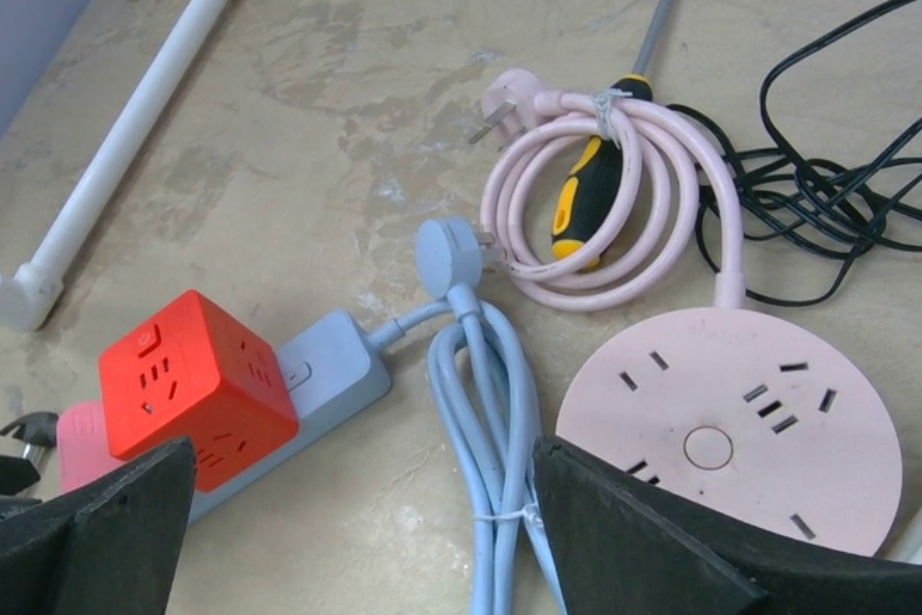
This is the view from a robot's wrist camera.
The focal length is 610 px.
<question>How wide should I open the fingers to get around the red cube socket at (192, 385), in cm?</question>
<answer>About 8.3cm</answer>
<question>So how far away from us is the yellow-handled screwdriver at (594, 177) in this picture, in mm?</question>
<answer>About 263mm</answer>
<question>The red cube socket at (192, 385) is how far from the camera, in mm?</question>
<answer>About 241mm</answer>
